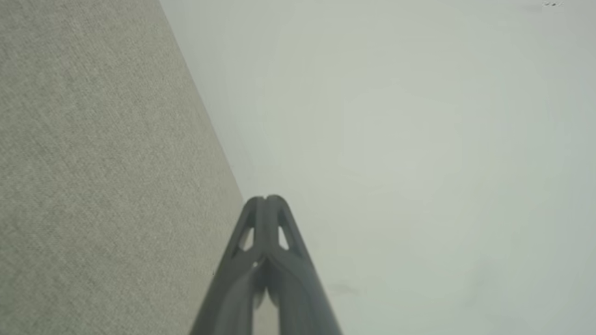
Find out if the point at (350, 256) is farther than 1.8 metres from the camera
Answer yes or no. no
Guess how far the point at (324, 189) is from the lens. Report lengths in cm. 72.6
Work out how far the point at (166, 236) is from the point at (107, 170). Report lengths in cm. 7.5
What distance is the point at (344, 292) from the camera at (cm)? 91.4
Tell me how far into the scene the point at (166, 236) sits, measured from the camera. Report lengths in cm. 25.9
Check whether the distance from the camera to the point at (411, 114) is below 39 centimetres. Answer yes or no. no
